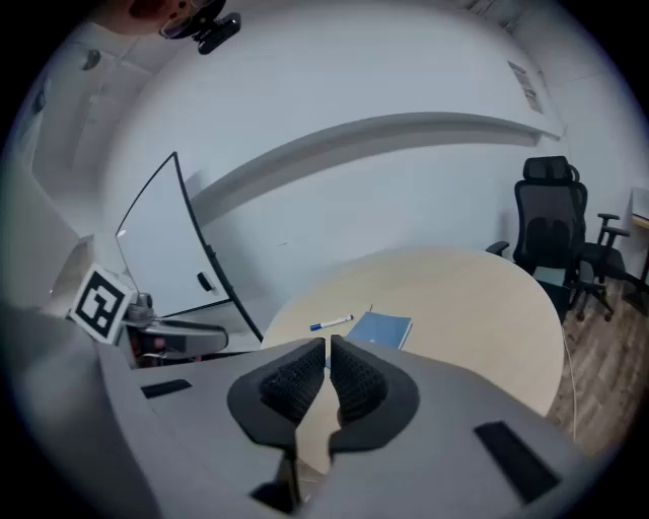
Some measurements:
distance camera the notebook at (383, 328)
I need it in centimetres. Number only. 39.8
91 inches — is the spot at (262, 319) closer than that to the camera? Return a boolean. True
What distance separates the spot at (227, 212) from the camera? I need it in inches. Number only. 38.5
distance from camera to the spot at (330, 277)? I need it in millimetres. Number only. 886
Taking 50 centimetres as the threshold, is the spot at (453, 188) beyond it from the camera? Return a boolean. True
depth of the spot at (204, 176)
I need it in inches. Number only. 29.6
